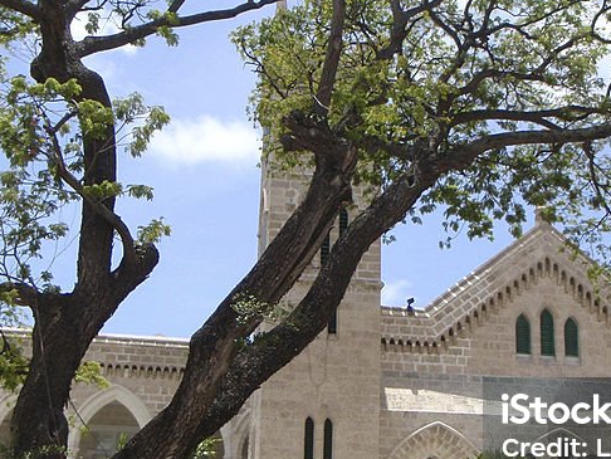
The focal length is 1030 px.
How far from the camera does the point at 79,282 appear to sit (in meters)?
12.4

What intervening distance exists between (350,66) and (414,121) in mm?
1600

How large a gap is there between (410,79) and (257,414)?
9668 millimetres

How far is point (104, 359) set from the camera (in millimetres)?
25656

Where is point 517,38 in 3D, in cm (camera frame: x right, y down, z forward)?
(335, -302, 1617)

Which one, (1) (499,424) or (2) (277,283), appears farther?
(1) (499,424)

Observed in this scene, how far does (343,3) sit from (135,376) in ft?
49.5

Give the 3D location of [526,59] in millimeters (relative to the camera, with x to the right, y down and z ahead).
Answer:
(3497, -2685, 16182)

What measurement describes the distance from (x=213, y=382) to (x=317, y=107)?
4471 mm

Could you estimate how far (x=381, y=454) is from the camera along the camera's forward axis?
22749 millimetres

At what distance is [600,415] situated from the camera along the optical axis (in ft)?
68.9

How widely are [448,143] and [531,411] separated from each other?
8365 mm

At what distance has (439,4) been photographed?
15.1m

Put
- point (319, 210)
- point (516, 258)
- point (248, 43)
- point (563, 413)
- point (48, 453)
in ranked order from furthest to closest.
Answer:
point (516, 258), point (563, 413), point (248, 43), point (319, 210), point (48, 453)

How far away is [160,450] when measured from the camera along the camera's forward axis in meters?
11.4

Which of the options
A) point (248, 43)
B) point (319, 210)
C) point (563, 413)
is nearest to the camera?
point (319, 210)

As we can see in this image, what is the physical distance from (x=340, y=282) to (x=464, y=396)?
39.7 feet

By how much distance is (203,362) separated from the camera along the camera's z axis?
466 inches

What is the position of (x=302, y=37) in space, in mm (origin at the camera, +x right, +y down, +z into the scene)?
(-39, -3002, 16169)

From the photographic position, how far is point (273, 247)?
12841mm

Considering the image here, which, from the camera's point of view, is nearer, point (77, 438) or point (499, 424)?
point (499, 424)

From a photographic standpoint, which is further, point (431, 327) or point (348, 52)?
point (431, 327)

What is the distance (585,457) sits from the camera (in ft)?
55.0
